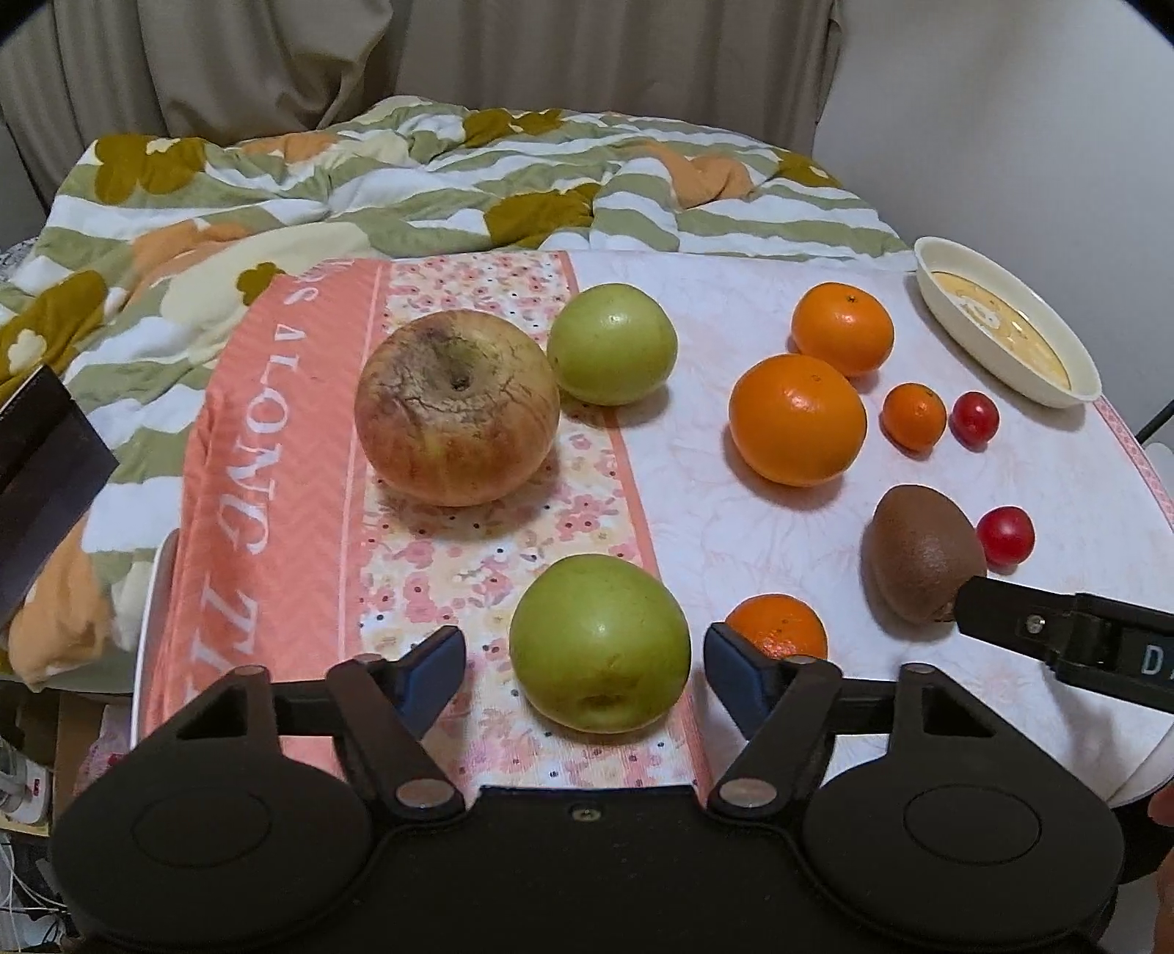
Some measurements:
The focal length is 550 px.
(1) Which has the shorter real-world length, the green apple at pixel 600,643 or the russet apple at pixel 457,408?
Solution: the green apple
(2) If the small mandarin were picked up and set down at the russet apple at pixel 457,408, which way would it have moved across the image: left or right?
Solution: left
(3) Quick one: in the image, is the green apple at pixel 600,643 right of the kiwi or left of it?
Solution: left
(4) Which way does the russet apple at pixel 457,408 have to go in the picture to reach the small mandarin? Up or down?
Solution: down
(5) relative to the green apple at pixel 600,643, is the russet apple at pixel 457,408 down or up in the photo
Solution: up
